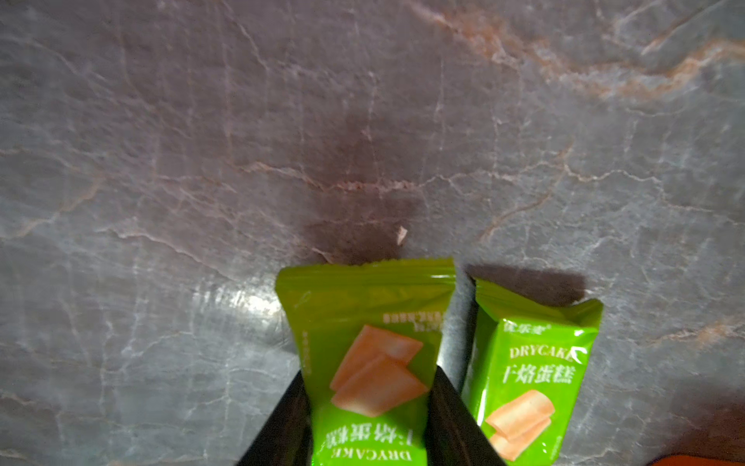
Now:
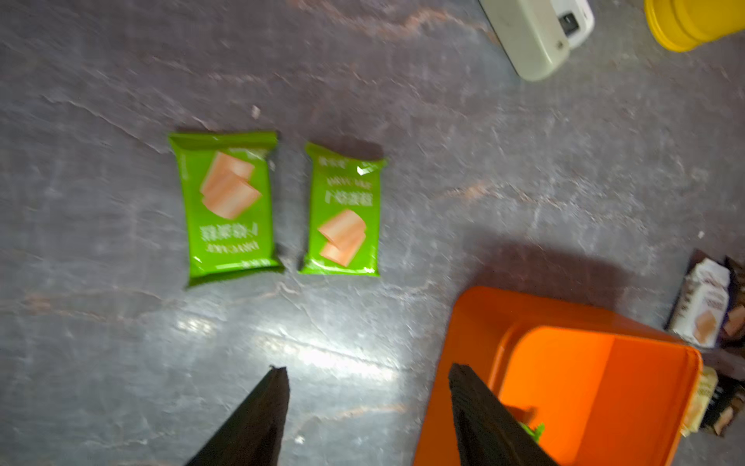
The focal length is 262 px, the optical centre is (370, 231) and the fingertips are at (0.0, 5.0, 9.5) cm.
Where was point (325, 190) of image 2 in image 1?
[505, 366]
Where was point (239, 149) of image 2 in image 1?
[400, 316]
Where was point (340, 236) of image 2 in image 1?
[514, 425]
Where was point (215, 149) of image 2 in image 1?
[360, 319]
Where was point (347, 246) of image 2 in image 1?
[522, 437]
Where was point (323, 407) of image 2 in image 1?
out of view
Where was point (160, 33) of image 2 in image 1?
[269, 124]
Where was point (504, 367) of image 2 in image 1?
out of view
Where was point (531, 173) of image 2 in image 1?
out of view
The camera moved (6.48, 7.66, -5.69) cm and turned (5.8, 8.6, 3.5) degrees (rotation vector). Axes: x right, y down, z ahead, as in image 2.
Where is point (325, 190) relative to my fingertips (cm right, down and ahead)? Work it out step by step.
In image 1: (505, 366)
Lens distortion: small
Corrected for the turn = (505, 366) rotated by (-5.8, -8.6, -3.5) degrees = (473, 384)
Shift in y = 384 - 190 = 194 px
Pixels from centre = 384 - 231 = 153 px
Depth = (focal length * move down - pixels from centre * move ahead) / shift = (262 * 7.66 - 153 * (-5.69)) / 194 = (2006.92 - (-870.57)) / 194 = 2877.49 / 194 = 14.8 cm
Right of the camera: about -2.5 cm
Down from the camera: about -2.1 cm
From the fingertips = (right, down, depth) - fingertips = (-2.5, -2.1, 14.8) - (0.0, 5.0, 9.5) = (-2.5, -7.1, 5.3) cm
Would the fingertips close on that exact spot? no
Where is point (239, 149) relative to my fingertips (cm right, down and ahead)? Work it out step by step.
In image 1: (400, 316)
Lens distortion: small
Corrected for the turn = (400, 316) rotated by (-5.8, -8.6, -3.5) degrees = (367, 345)
Shift in y = 345 - 149 = 196 px
Pixels from centre = 345 - 231 = 114 px
Depth = (focal length * move down - pixels from centre * move ahead) / shift = (262 * 7.66 - 114 * (-5.69)) / 196 = (2006.92 - (-648.66)) / 196 = 2655.58 / 196 = 13.5 cm
Right of the camera: about -6.8 cm
Down from the camera: about -4.0 cm
From the fingertips = (right, down, depth) - fingertips = (-6.8, -4.0, 13.5) - (0.0, 5.0, 9.5) = (-6.8, -9.0, 4.0) cm
Would the fingertips close on that exact spot? no
